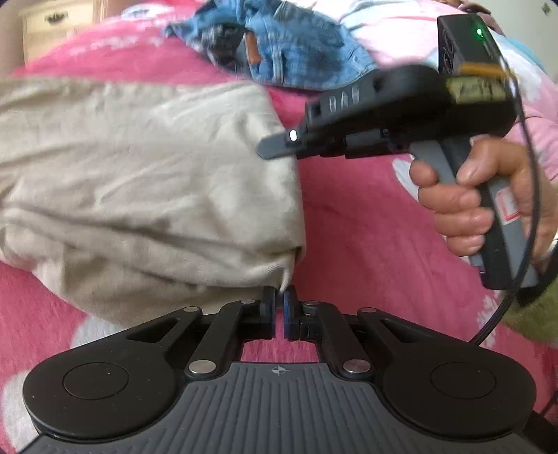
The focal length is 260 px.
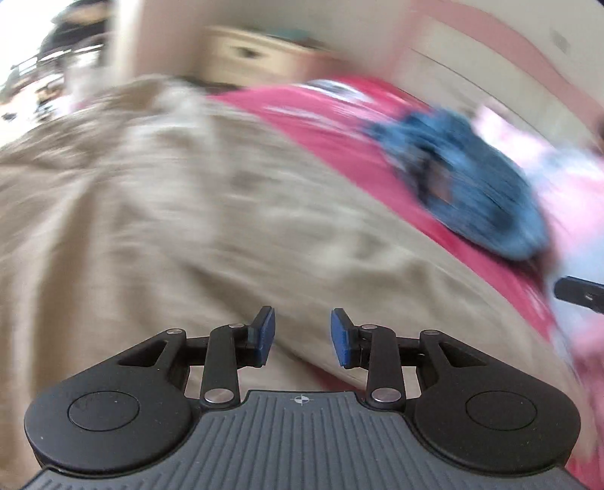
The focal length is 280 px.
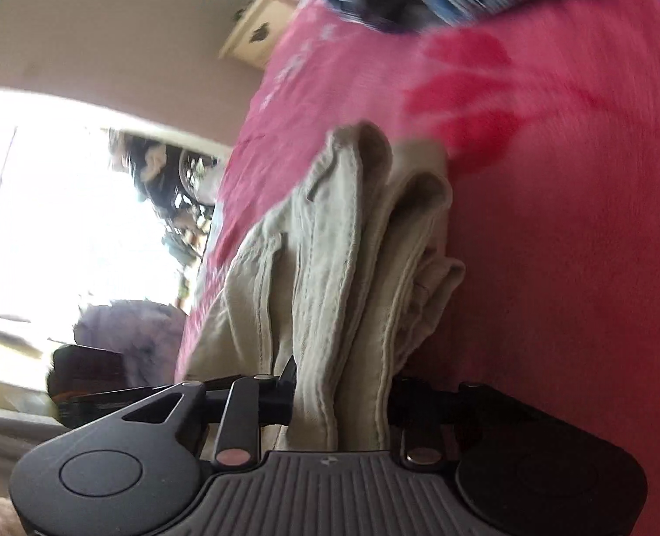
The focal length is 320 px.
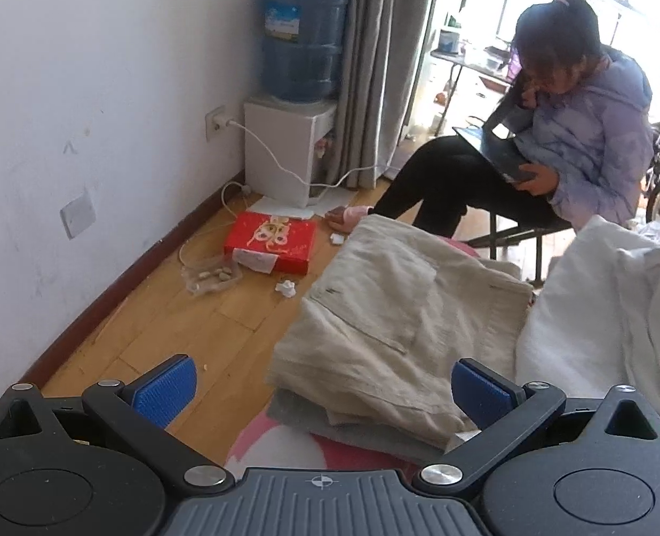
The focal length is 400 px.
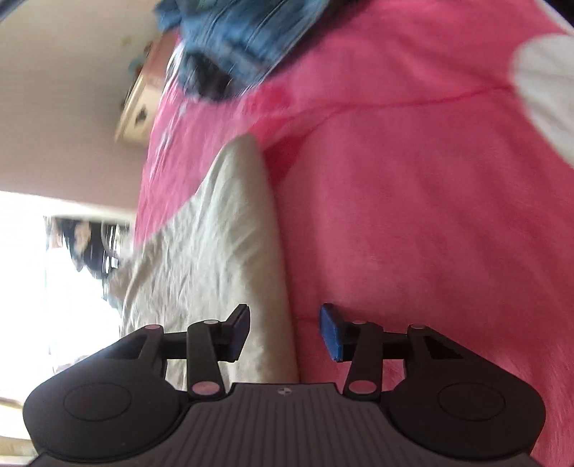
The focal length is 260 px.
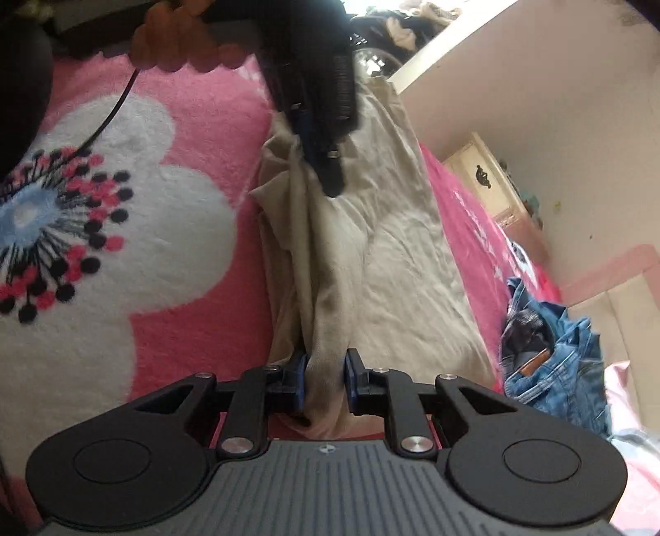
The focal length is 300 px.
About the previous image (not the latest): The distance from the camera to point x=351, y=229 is 0.143 meters.
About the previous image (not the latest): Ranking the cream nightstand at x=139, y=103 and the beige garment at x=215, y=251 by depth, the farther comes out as the cream nightstand.
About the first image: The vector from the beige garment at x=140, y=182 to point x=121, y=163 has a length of 0.024 meters.
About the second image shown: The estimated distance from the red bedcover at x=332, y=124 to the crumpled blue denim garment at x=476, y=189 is 0.291 meters.
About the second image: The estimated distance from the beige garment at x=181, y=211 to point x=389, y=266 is 0.204 meters.
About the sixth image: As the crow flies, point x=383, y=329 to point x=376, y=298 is 0.021 meters.
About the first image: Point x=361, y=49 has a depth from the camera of 0.313 meters.
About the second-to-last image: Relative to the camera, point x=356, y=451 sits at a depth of 0.036 meters.
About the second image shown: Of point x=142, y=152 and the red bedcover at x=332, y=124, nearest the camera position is point x=142, y=152.
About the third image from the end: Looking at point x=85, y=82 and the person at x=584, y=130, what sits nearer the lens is point x=85, y=82.
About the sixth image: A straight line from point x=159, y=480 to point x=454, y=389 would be 0.076 meters long.
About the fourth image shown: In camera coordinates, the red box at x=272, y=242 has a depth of 1.137 meters.
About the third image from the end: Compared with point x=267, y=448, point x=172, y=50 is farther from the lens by 0.440 meters.
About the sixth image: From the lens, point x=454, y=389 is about 0.078 meters away.
